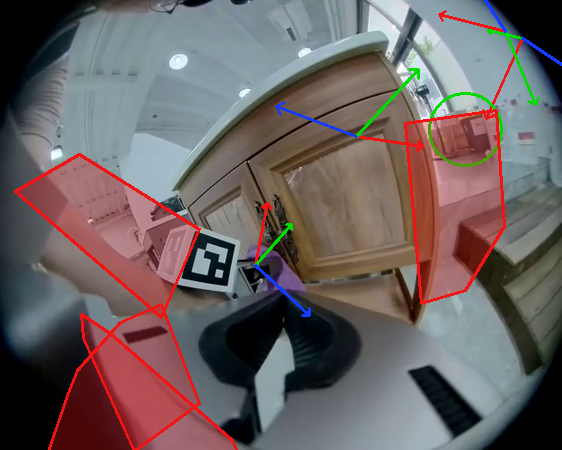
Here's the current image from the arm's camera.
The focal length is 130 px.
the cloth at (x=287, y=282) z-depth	10 in
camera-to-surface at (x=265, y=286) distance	10 in
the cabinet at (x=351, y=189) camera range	8 in
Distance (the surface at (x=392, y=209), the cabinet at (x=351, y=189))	3 in
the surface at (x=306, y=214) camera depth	9 in
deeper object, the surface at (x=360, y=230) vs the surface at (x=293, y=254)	the surface at (x=293, y=254)
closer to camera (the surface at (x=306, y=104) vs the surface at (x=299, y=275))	the surface at (x=306, y=104)
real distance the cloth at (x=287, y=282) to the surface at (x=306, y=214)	5 in
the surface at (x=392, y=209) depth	7 in
